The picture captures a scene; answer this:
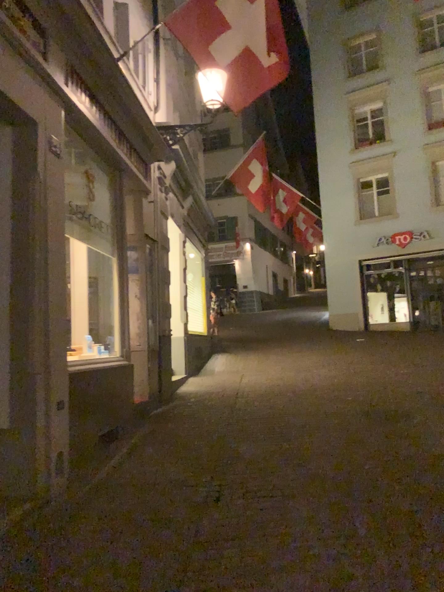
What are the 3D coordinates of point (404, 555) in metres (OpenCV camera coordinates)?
(1.07, 1.55, 2.87)

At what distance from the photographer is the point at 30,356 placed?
390cm

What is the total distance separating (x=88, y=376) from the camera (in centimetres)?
473

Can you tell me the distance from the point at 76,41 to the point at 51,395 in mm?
3147

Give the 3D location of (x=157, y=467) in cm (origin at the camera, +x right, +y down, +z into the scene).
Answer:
(-58, 162, 448)

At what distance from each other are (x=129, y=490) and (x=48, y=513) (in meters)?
0.67

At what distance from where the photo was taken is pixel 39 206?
404 cm

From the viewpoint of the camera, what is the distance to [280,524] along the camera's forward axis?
3.30 meters

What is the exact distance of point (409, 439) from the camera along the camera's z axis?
4.87 meters

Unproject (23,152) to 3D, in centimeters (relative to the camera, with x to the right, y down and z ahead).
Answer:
(-164, -113, 407)

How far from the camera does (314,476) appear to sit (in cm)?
408

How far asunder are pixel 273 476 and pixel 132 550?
1477 mm

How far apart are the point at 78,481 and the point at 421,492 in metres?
2.74

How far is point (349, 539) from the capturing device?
10.0ft

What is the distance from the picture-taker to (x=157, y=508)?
3.65m

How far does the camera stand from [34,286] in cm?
397
